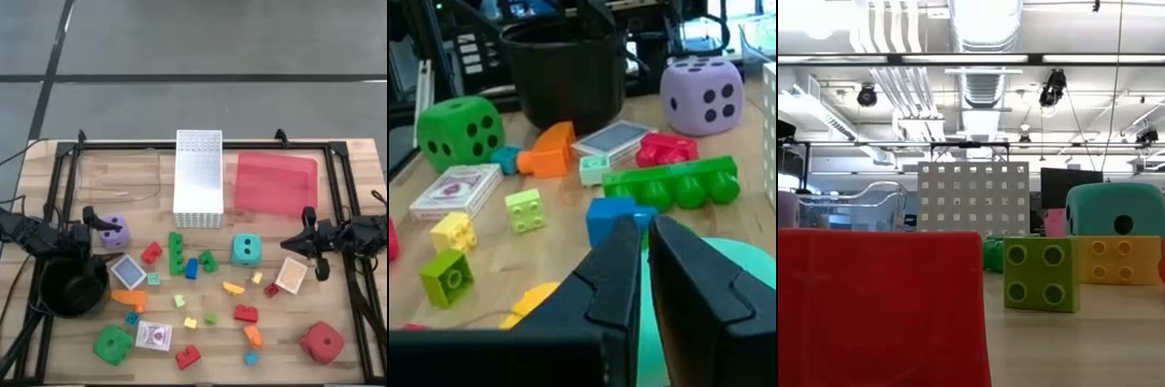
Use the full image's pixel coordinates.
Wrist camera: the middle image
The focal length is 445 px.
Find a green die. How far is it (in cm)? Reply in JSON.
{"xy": [460, 129], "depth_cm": 52.6}
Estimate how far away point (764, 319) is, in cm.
5.9
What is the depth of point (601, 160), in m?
0.483
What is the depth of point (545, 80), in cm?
57.4
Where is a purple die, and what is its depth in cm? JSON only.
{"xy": [701, 95], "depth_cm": 53.2}
